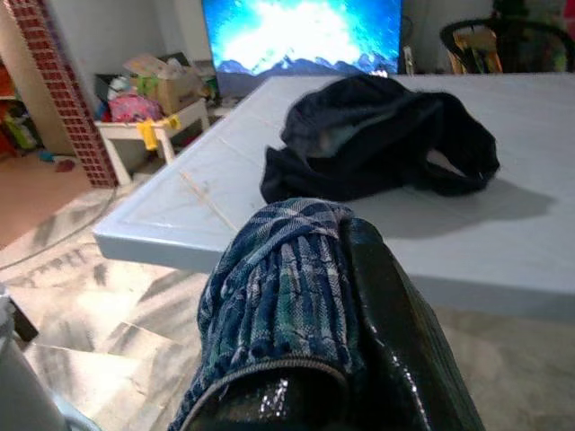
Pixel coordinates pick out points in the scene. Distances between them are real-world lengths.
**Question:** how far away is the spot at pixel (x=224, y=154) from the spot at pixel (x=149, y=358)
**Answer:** ~79.3 cm

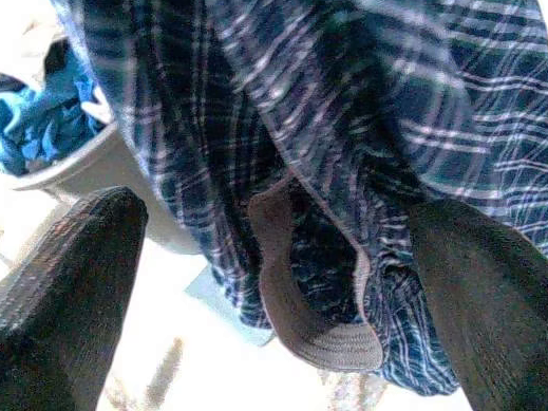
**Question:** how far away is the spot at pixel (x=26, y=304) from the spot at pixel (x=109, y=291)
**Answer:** ~1.8 cm

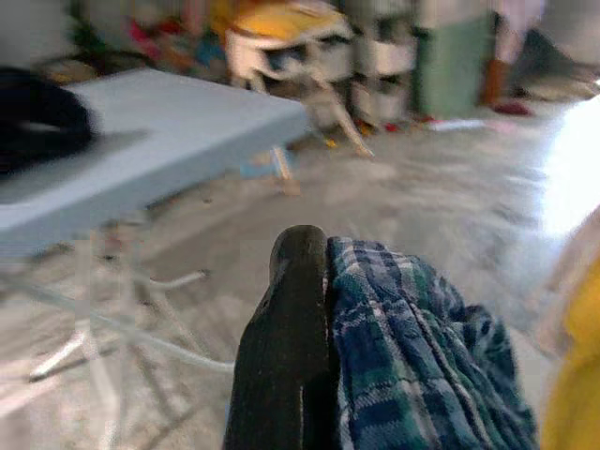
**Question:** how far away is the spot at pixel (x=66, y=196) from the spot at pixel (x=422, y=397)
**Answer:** ~49.9 cm

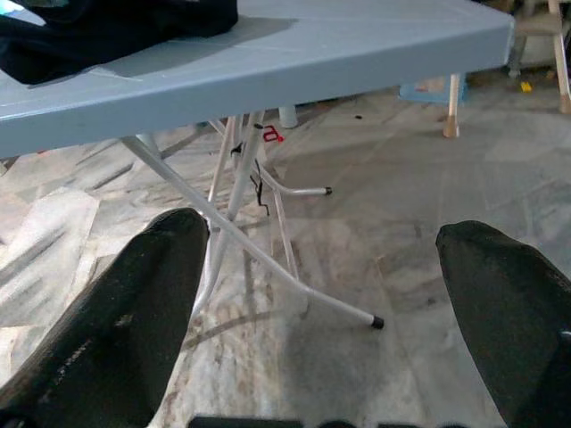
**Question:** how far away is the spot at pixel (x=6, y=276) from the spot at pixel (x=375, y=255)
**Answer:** ~119.7 cm

